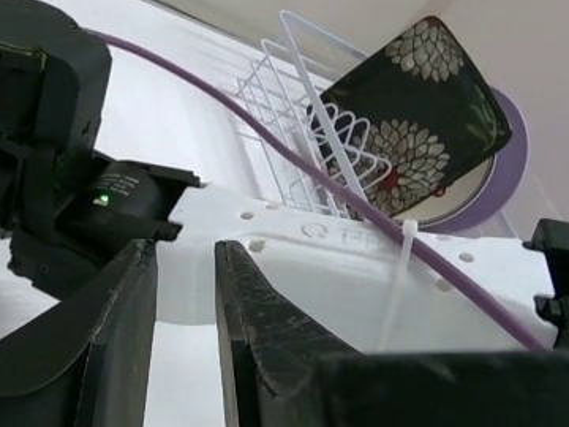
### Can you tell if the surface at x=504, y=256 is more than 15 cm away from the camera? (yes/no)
yes

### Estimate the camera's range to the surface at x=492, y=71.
Depth: 0.920 m.

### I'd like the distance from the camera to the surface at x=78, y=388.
It's roughly 0.067 m from the lens.

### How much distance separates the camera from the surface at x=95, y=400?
About 0.074 m.

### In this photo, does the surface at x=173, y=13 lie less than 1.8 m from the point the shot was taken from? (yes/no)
yes

